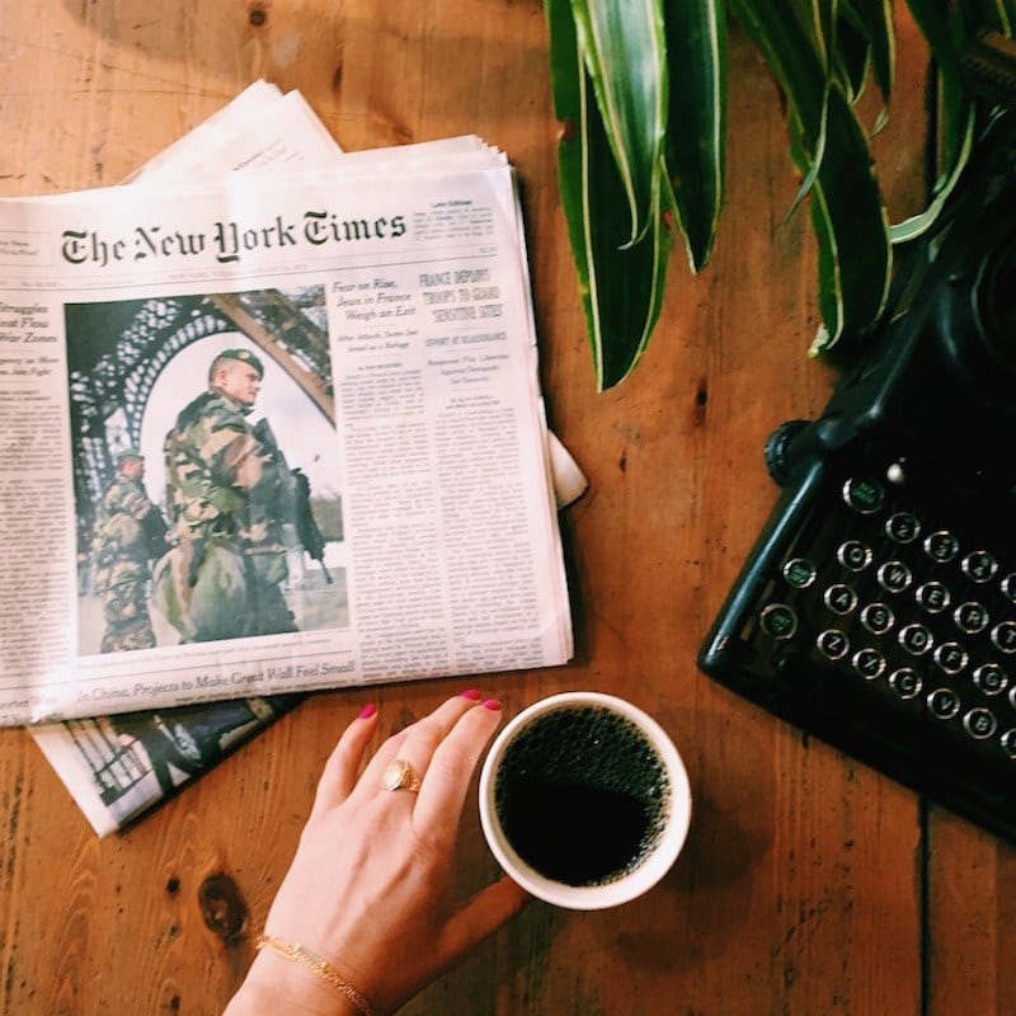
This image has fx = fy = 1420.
[request] Depth reading at the cup of black coffee at (584, 799) in metres?
[reply] 0.628 m
[request] Estimate how far point (151, 172) lies from the newspaper at (371, 459) in the physical scene. [metres]
[reply] 0.175 m
[request] I need to know if point (299, 106) is closer than 0.3 m to the camera. (Y/N)
[reply] N
[request] Point (671, 5) vs the white ceramic cup at (655, 845), which is nearer the lens?
[reply] Point (671, 5)
[request] How far are the white ceramic cup at (655, 845) and the cup of black coffee at (584, 799) from each other in metres?
[reply] 0.037 m
[request] What's the camera depth reading for the newspaper at (371, 459) in metres?
[reply] 0.678 m
